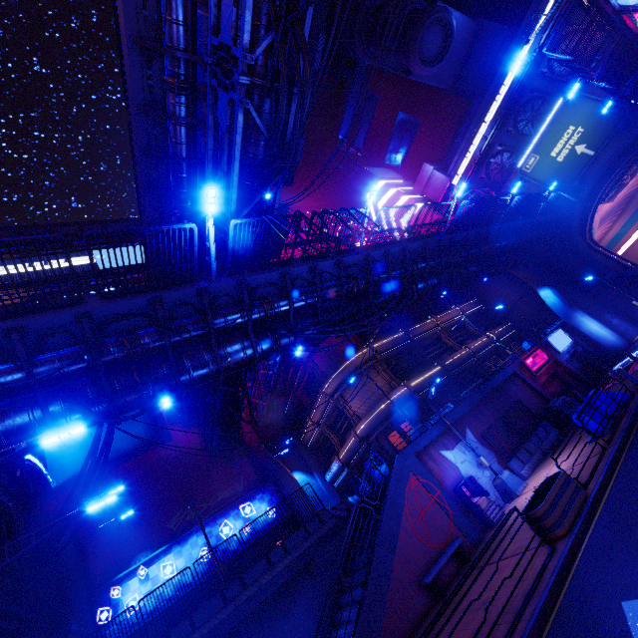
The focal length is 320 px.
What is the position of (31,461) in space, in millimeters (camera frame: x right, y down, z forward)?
(-21257, 10500, 23578)

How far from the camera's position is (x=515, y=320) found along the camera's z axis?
123 ft

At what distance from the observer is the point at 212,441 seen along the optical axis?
963 inches

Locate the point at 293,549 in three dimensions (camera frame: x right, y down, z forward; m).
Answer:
(-1.38, 12.56, 17.36)

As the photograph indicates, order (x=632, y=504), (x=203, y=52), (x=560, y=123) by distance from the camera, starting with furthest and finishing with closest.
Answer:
(x=560, y=123) → (x=203, y=52) → (x=632, y=504)

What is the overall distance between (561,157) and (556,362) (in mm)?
20633

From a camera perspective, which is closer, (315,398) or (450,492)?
(450,492)

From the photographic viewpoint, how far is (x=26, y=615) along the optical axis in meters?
11.7

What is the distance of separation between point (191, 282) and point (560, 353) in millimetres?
28653

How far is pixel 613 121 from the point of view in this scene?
91.3 feet

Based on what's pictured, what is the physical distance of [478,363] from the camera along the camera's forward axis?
32062 millimetres

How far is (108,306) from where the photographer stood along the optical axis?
955 cm

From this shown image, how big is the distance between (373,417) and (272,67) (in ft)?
75.3

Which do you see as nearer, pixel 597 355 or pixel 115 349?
pixel 115 349

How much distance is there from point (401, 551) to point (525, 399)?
1432 centimetres

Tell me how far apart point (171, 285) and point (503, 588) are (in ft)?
44.0

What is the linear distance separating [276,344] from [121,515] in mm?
18461

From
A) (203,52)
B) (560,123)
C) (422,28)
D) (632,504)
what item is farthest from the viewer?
(422,28)

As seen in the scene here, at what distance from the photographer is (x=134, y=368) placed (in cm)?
1044

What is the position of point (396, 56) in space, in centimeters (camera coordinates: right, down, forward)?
(936, -3183, 3866)

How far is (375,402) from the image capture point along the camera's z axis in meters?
26.7

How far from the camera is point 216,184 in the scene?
12500 mm

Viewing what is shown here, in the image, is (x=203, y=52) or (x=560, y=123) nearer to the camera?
(x=203, y=52)
